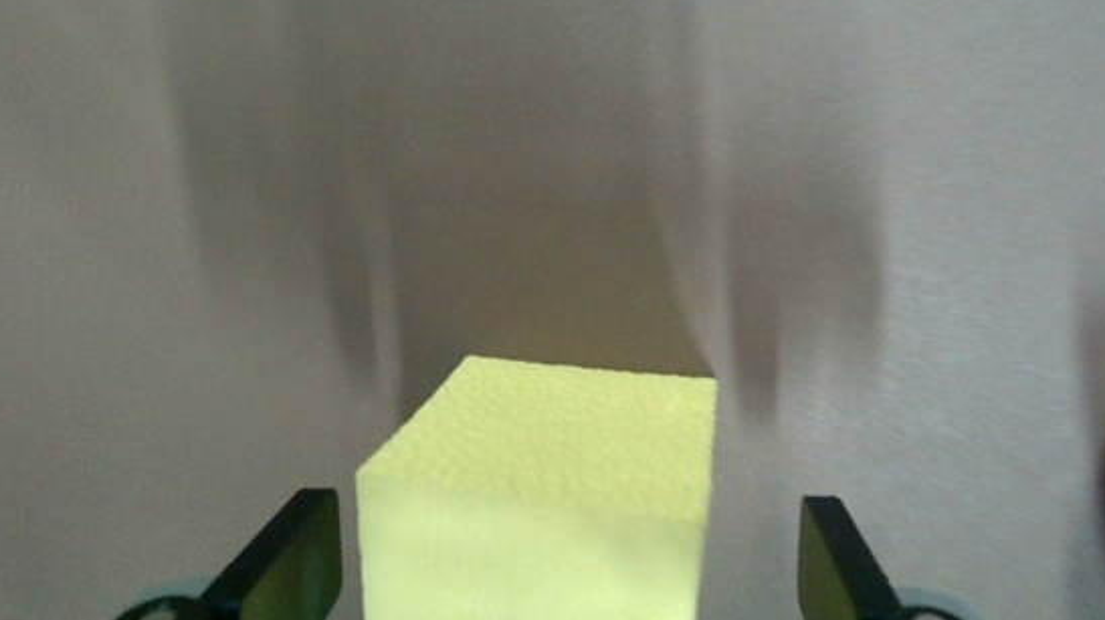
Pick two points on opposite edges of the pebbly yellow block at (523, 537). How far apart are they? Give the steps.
Real span ≈ 5.6 cm
Endpoints: (360, 537), (704, 537)
Span in the image = 704 − 360 = 344 px
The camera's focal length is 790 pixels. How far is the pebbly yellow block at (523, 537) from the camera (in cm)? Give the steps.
Distance from the camera = focal length × real span / span in the image = 790 × 5.6 / 344 = 12.9 cm
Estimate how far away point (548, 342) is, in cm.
18.3
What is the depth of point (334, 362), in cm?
19.2
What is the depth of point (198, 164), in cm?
18.7
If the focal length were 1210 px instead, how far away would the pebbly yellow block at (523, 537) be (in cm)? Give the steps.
Distance from the camera = focal length × real span / span in the image = 1210 × 5.6 / 344 = 19.7 cm
